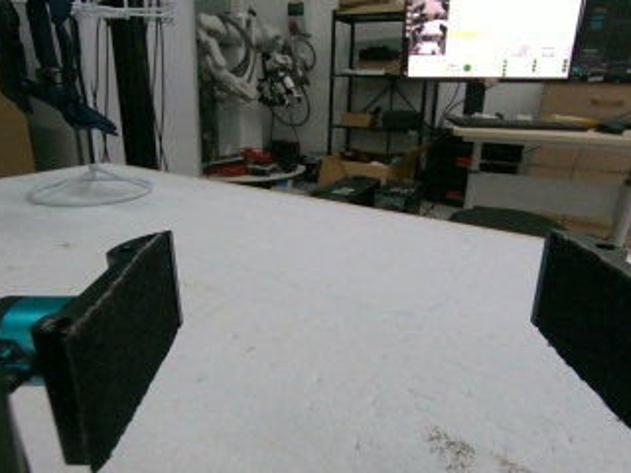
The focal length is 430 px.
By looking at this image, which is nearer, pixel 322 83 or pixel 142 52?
pixel 142 52

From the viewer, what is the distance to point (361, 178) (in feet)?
6.52

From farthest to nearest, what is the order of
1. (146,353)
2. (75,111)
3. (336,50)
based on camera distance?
(336,50) > (75,111) > (146,353)

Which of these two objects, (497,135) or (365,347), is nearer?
(365,347)

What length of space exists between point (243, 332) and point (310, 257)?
118 mm

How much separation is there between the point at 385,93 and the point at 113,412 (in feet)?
11.24

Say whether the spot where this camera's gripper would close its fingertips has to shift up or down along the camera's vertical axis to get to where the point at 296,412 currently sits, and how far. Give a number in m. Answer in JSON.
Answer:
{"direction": "down", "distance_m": 0.070}

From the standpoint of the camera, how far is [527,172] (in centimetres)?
226.7

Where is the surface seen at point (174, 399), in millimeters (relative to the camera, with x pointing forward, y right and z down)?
(190, -63, 72)

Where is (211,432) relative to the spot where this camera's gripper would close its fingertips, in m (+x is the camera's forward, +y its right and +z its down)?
(0.060, -0.050, 0.073)

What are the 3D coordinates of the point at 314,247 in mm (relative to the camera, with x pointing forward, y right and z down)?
(370, -1, 9)

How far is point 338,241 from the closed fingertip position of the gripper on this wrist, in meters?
0.27

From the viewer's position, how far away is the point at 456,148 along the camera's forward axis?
2713mm

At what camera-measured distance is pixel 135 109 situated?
1.33m

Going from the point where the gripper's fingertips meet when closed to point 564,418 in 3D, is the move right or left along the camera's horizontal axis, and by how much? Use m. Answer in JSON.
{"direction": "right", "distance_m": 0.100}

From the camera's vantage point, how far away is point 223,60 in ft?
9.18

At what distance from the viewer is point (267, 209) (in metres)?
0.47

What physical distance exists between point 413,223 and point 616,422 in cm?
27.0

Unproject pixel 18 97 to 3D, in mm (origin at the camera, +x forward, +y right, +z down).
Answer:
(411, -289, -135)

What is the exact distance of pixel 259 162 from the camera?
10.310ft

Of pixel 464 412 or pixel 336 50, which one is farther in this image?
pixel 336 50

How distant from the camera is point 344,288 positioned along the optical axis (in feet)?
0.97

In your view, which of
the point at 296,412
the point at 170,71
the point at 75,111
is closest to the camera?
the point at 296,412

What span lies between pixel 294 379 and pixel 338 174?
2.61 meters

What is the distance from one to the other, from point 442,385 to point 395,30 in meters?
3.26

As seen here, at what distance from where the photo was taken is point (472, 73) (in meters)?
1.61

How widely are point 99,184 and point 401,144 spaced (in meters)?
2.84
